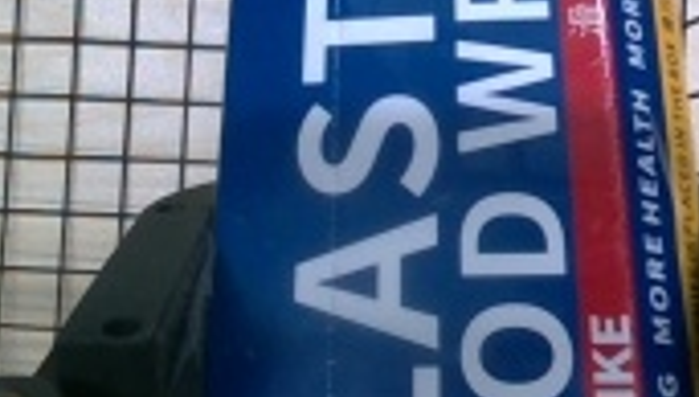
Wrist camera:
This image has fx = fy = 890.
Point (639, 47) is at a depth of 0.090 m.
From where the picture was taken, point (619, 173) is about 0.086 m away.
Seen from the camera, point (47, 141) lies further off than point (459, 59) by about 0.109 m.
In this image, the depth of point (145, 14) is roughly 0.200 m.
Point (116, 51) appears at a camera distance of 0.200 m.
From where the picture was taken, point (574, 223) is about 0.084 m away.
